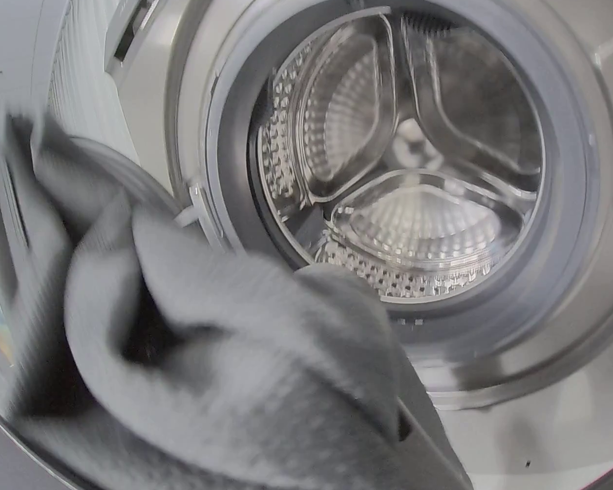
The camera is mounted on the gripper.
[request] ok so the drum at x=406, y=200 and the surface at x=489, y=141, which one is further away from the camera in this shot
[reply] drum at x=406, y=200
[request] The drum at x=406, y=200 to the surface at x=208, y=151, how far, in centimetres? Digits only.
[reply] 35.5
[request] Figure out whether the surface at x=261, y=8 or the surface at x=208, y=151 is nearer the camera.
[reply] surface at x=261, y=8
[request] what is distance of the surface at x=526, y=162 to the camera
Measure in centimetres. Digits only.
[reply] 31.0
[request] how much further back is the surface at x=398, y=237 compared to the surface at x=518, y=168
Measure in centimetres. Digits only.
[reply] 15.4
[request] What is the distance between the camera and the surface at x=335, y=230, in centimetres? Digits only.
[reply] 56.2
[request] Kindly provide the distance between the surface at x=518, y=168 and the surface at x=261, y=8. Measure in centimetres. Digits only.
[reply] 43.2
